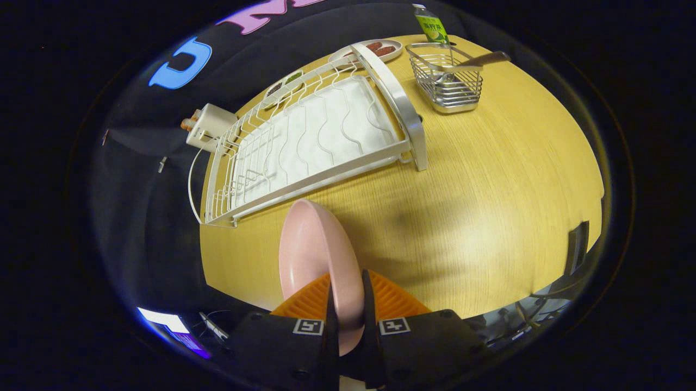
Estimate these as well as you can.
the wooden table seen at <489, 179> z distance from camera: 0.164 meters
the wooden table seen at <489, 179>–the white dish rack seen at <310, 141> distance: 0.287 meters
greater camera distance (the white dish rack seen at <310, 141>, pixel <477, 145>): The white dish rack seen at <310, 141>
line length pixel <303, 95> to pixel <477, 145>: 0.400 meters
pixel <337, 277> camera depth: 0.097 meters
